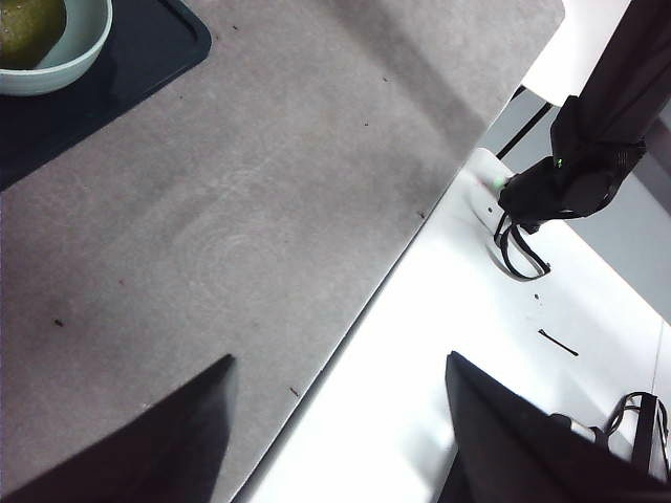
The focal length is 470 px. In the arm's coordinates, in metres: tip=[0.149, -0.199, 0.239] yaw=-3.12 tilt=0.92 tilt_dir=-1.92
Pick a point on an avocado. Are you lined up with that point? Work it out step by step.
Avocado: at (31, 23)
Going straight down, the gripper lands at: (195, 447)
Gap right in the image: about -0.146 m
Gap up in the image: about 0.237 m
Image right, in the arm's axes = (cos(yaw), sin(yaw)) = (cos(-3.12), sin(-3.12)) = (-1.000, -0.022)
Image up, in the arm's axes = (-sin(yaw), cos(yaw)) = (0.022, -1.000)
Move = gap right * image right + gap up * image up = -0.146 * (-1.000, -0.022) + 0.237 * (0.022, -1.000) = (0.151, -0.234) m
Goal = tip + move = (0.149, -0.199) + (0.151, -0.234) = (0.300, -0.433) m
Distance to move = sqrt(0.151^2 + (-0.234)^2) = 0.278 m
Lined up (within 0.02 m)? 0.278 >= 0.02, so no
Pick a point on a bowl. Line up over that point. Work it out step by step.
Bowl: at (57, 78)
Going straight down, the gripper lands at: (195, 447)
Gap right in the image: about -0.124 m
Gap up in the image: about 0.205 m
Image right, in the arm's axes = (cos(yaw), sin(yaw)) = (cos(-3.12), sin(-3.12)) = (-1.000, -0.022)
Image up, in the arm's axes = (-sin(yaw), cos(yaw)) = (0.022, -1.000)
Move = gap right * image right + gap up * image up = -0.124 * (-1.000, -0.022) + 0.205 * (0.022, -1.000) = (0.129, -0.202) m
Goal = tip + move = (0.149, -0.199) + (0.129, -0.202) = (0.278, -0.401) m
Distance to move = sqrt(0.129^2 + (-0.202)^2) = 0.240 m
Already lined up (within 0.02 m)? 0.240 >= 0.02, so no
